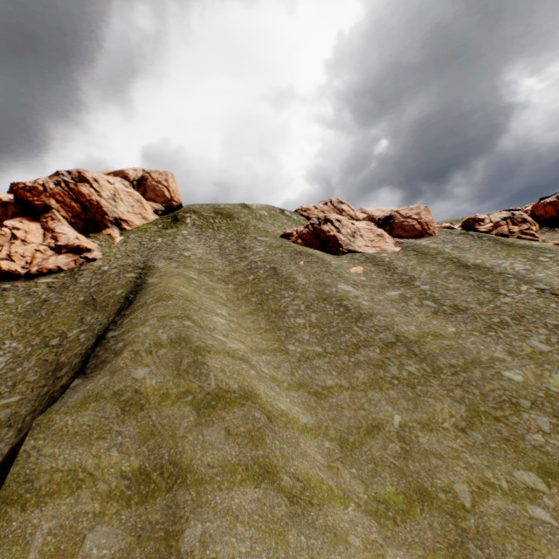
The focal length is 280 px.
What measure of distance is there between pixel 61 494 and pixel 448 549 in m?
13.9

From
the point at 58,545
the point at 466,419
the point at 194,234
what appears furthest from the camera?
the point at 194,234

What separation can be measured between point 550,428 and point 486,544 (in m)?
8.09

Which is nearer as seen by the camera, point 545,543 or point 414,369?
point 545,543

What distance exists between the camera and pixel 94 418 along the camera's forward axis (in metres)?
11.8

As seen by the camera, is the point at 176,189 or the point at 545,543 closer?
the point at 545,543

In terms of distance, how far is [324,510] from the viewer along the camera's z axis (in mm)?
10414

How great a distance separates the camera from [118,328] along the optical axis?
1959cm

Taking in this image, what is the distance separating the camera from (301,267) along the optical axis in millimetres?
34344

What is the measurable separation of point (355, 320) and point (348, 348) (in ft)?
11.4

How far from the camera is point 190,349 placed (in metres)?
15.9

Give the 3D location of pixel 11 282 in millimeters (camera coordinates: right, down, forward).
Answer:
(-31488, 360, 32875)

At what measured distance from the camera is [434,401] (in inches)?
658

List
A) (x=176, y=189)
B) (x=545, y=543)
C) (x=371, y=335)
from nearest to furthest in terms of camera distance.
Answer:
(x=545, y=543), (x=371, y=335), (x=176, y=189)

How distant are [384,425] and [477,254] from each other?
1166 inches

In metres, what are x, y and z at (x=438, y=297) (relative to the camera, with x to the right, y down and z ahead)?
(15.77, 1.77, 27.66)

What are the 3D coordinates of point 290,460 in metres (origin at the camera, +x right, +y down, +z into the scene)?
(0.46, 7.58, 11.70)

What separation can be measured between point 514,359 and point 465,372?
4.17m

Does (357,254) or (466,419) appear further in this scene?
(357,254)

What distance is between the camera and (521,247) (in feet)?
114

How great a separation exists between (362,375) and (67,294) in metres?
31.8

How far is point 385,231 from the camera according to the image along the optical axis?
47062 millimetres

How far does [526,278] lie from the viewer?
28016 mm
